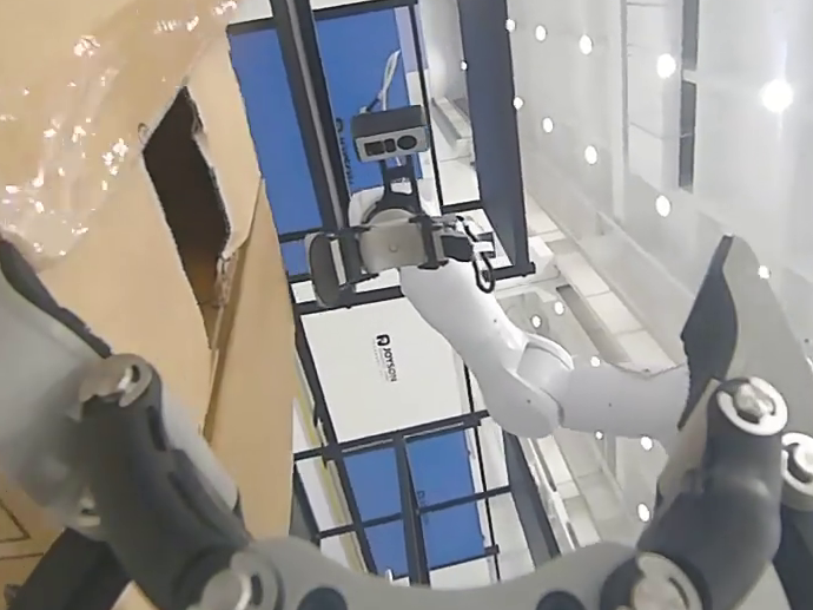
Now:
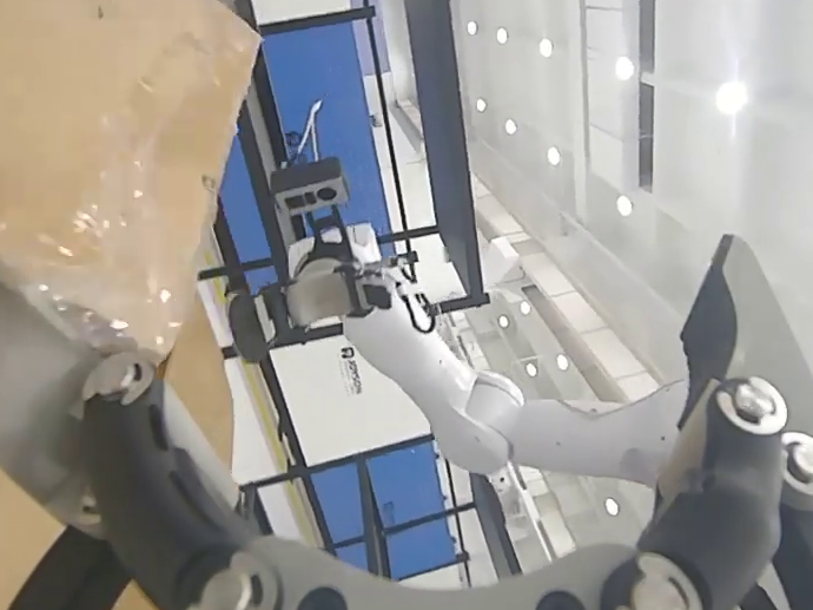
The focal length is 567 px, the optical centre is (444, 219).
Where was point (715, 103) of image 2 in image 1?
[761, 101]
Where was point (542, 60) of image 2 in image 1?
[582, 58]
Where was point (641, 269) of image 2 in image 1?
[678, 270]
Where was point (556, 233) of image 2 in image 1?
[592, 232]
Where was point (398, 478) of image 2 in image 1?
[432, 460]
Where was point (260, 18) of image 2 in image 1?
[314, 2]
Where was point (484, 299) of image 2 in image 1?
[529, 271]
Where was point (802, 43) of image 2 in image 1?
out of view
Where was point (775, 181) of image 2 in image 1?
out of view
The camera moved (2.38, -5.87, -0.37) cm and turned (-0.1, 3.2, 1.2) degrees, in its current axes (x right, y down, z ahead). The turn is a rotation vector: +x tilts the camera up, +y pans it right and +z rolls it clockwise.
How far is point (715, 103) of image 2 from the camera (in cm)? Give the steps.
Match in image 1: (761, 101)
Lens distortion: small
Corrected for the turn = (761, 101) rotated by (0.1, -3.2, -1.2) degrees = (718, 97)
Shift in y = 97 − 103 = -6 px, too small to triangulate
Depth ≈ 465.6 cm
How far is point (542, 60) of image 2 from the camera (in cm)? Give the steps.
Match in image 1: (582, 58)
Lens distortion: small
Corrected for the turn = (582, 58) rotated by (0.1, -3.2, -1.2) degrees = (546, 56)
Shift in x = 546 − 542 = 4 px, too small to triangulate
Depth ≈ 618.9 cm
